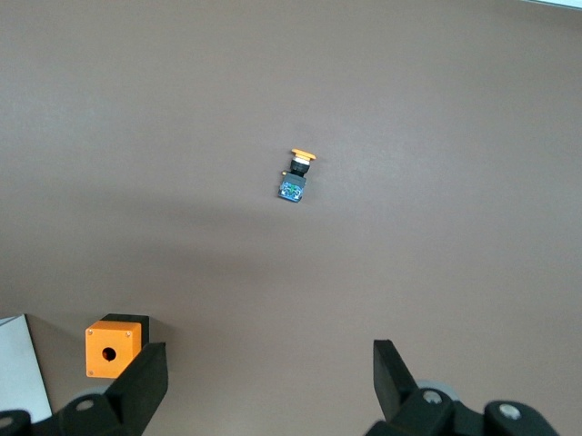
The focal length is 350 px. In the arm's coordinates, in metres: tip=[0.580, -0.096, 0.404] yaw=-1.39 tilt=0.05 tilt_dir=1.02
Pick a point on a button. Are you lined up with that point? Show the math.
Button: pixel (296, 176)
Where the gripper would land: (292, 235)
Offset right in the image ≈ 0.006 m
Offset up in the image ≈ 0.092 m
Image right, in the arm's axes = (cos(yaw), sin(yaw)) = (cos(-1.39), sin(-1.39)) = (0.180, -0.984)
Image up, in the arm's axes = (-sin(yaw), cos(yaw)) = (0.984, 0.180)
Move = offset right · image right + offset up · image up = 0.006 · (0.180, -0.984) + 0.092 · (0.984, 0.180) = (0.092, 0.011) m
Target = tip + move = (0.580, -0.096) + (0.092, 0.011) = (0.672, -0.085) m
Length of the move = √(0.092² + 0.011²) = 0.093 m
Lined up (within 0.02 m)? 0.093 ≥ 0.02, so no
